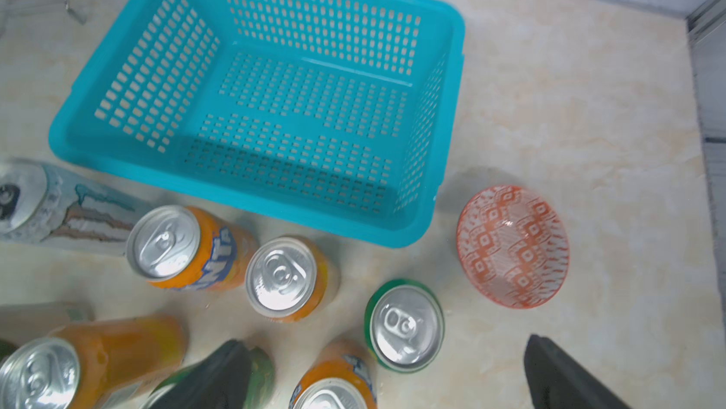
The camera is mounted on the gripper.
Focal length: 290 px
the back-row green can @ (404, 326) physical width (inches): 2
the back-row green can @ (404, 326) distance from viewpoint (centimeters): 22
